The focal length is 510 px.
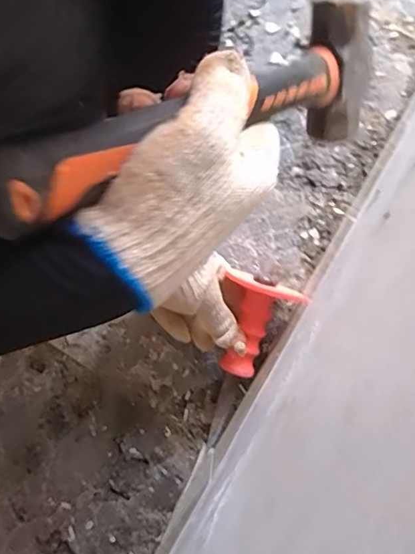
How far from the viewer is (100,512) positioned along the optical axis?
1.743 ft

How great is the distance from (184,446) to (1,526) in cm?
19.4

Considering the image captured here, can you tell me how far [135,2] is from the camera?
0.375 metres

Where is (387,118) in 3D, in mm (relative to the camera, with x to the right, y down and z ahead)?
(205, -181, 558)

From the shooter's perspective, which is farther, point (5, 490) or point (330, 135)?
point (5, 490)

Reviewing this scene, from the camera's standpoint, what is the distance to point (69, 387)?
1.785 feet

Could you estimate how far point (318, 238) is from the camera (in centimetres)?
55.1

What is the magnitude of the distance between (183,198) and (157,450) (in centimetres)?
37.2

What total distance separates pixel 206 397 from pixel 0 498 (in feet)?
0.740

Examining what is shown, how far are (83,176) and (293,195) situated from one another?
361 millimetres

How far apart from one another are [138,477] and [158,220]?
1.258ft

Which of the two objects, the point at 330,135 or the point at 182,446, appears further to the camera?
the point at 182,446

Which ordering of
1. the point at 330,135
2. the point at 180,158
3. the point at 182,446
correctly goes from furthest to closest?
the point at 182,446 → the point at 330,135 → the point at 180,158

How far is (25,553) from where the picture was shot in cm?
52.9

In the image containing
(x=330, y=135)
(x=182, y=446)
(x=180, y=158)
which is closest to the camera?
(x=180, y=158)

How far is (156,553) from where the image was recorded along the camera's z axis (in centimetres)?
52.3

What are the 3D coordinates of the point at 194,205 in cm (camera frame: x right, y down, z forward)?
(-0.6, -3.3, 23.1)

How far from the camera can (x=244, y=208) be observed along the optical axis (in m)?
0.256

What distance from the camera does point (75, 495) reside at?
53.4 centimetres

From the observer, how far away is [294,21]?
22.46 inches

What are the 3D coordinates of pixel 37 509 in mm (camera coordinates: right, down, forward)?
(-168, 228, 534)

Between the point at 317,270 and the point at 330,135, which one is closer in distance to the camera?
the point at 330,135

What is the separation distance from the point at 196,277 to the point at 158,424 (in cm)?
18.0
